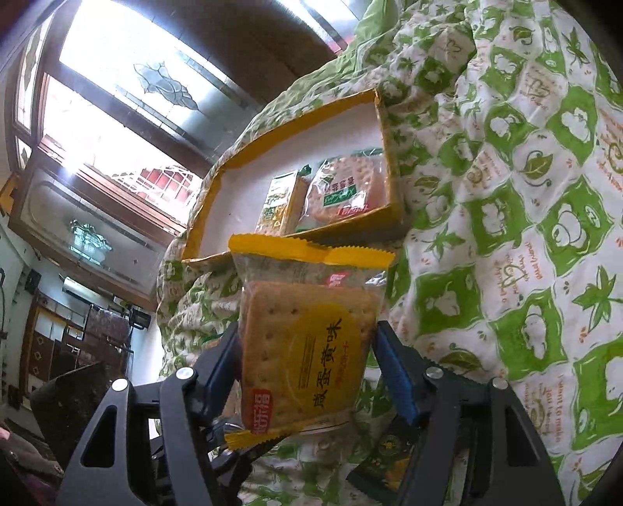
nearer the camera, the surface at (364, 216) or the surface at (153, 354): The surface at (364, 216).
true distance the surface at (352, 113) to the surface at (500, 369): 0.292 metres.
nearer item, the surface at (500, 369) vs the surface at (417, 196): The surface at (500, 369).
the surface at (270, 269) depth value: 0.092 metres.
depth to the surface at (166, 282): 0.371 metres.
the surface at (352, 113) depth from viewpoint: 0.248 metres.
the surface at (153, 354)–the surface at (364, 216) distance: 2.217 metres.
